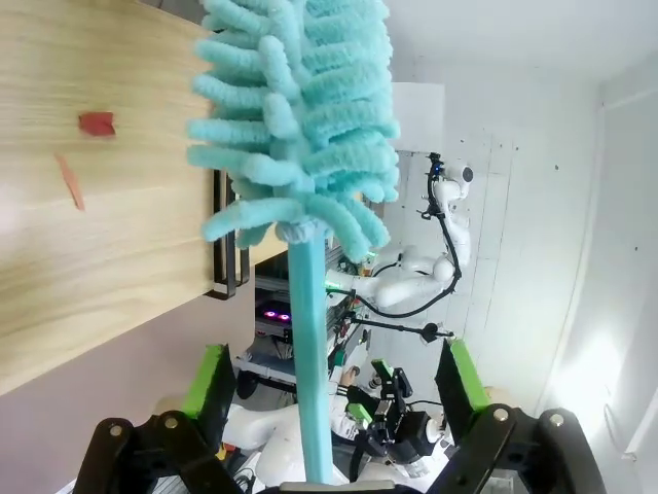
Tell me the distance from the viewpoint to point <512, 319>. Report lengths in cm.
323 centimetres

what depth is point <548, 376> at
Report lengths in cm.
313 centimetres

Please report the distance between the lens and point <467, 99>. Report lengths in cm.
304 centimetres

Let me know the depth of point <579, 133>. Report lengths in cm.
268 centimetres

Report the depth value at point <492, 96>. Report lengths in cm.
294 centimetres

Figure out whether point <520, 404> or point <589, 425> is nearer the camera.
point <589, 425>

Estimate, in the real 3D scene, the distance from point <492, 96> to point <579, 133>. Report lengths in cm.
86 centimetres

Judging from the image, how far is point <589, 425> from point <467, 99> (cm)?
288 centimetres

